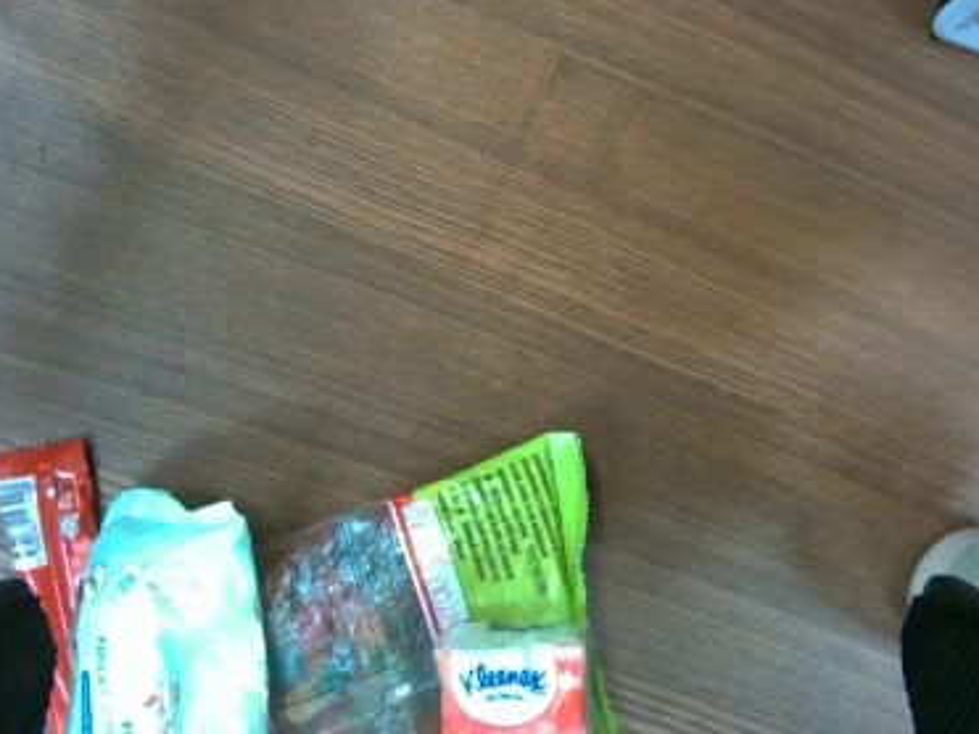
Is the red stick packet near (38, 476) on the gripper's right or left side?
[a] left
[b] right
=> [a] left
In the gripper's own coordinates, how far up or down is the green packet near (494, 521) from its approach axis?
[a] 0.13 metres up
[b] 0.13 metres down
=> [b] 0.13 metres down
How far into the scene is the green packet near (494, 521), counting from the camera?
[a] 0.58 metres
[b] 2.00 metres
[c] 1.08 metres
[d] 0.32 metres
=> [d] 0.32 metres
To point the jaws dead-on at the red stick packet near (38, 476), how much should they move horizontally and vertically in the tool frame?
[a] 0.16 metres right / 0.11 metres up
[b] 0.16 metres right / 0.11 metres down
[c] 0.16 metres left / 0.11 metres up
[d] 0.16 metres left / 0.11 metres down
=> [d] 0.16 metres left / 0.11 metres down
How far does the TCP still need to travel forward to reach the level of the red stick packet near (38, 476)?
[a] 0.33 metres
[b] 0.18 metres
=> [b] 0.18 metres
